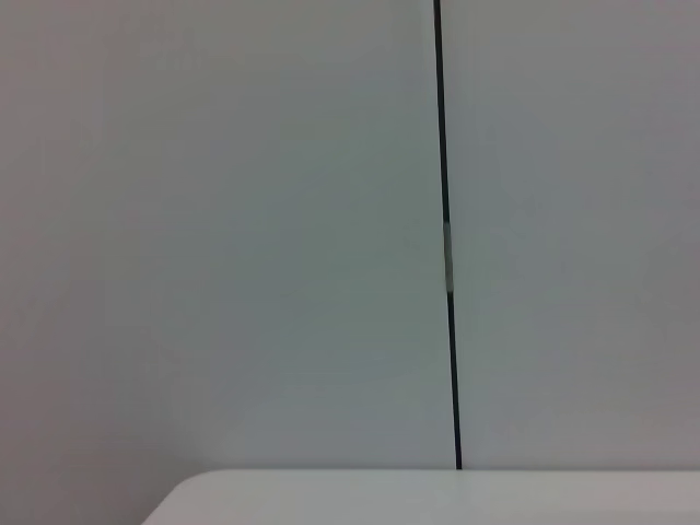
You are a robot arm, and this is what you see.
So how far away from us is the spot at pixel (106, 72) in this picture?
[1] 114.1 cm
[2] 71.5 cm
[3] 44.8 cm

3

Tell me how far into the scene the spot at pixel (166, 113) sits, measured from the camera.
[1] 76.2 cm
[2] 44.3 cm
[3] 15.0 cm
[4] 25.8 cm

2

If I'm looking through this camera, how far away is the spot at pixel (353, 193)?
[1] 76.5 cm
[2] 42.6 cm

2

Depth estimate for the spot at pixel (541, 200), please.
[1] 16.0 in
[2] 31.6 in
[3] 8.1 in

1

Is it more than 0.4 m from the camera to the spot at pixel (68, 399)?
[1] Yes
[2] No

1

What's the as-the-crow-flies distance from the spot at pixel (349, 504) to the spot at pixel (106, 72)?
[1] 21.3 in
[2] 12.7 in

2

